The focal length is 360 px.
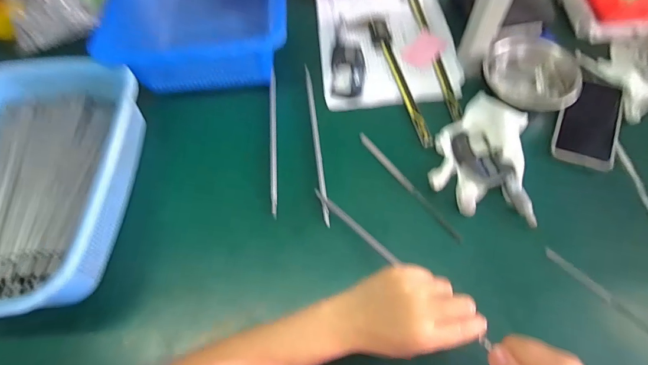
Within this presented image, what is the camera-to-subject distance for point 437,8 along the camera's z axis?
2.074 ft

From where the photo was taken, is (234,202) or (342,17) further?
(342,17)

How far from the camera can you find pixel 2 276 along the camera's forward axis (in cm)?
40.6

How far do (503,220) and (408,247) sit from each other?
0.124 metres

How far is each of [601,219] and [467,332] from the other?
330mm

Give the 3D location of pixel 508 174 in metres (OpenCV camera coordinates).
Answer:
(0.238, -0.010, 0.463)

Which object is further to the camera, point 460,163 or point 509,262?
point 460,163

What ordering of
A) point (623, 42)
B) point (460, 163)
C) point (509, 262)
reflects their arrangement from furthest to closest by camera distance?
1. point (623, 42)
2. point (460, 163)
3. point (509, 262)

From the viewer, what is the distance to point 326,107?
557mm

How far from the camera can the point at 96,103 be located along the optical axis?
53.1 centimetres

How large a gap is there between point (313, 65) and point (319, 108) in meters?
0.088

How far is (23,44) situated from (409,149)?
68.3 cm

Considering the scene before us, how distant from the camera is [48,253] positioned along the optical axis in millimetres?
390

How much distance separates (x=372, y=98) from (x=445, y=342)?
375 mm

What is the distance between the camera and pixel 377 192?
479mm

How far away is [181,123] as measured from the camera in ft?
1.802

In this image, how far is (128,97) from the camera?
472 mm

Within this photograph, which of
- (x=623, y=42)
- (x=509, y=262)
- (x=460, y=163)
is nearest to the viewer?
(x=509, y=262)

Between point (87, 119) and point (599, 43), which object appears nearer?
point (87, 119)

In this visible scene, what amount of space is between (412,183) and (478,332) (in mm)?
222

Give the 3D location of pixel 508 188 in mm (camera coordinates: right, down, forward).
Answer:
(236, 8, 460)

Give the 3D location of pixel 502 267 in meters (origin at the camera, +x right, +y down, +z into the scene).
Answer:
(0.218, 0.103, 0.439)

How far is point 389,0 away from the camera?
0.655 meters
